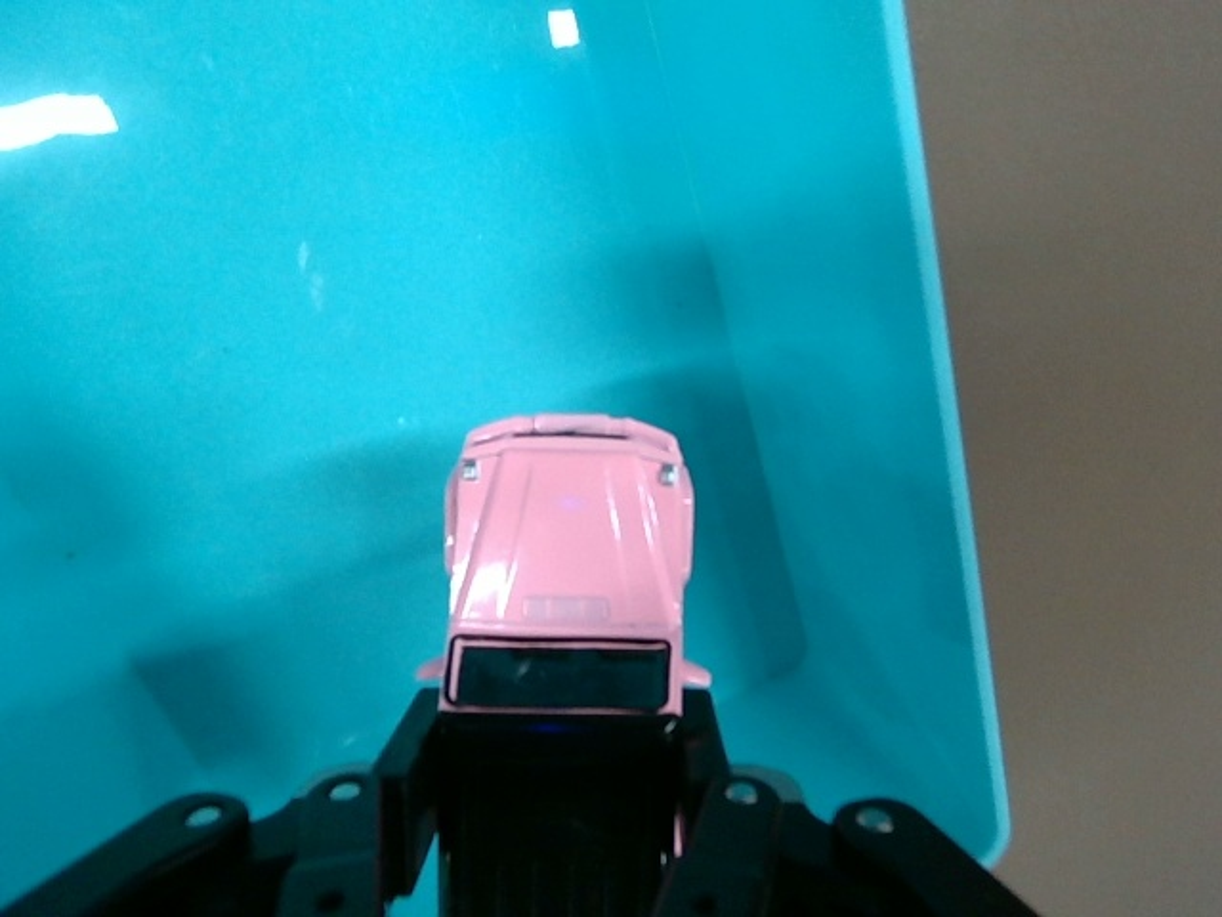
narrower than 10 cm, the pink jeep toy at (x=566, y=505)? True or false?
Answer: true
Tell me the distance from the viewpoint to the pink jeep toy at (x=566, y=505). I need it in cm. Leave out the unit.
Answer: 15.0
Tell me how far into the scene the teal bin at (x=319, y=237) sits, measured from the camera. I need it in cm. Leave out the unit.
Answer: 21.1
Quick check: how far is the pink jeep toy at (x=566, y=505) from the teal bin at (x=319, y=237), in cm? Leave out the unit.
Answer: 12.2
